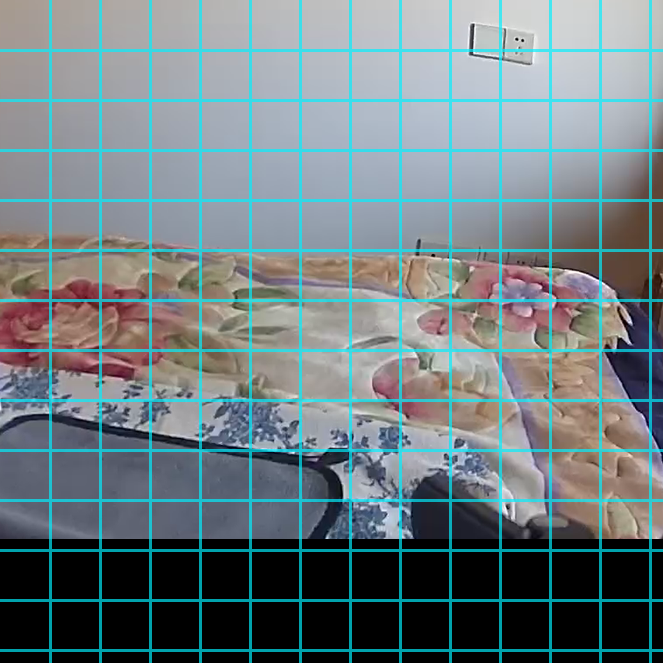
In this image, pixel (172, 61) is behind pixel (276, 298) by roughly two feet.
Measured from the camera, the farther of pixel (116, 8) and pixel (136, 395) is pixel (116, 8).
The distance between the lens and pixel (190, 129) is five feet.
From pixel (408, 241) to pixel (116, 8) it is three feet.
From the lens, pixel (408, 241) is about six feet away.
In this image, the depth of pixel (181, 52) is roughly five feet.
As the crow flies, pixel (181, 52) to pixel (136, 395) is four feet.
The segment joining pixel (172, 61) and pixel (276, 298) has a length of three feet.
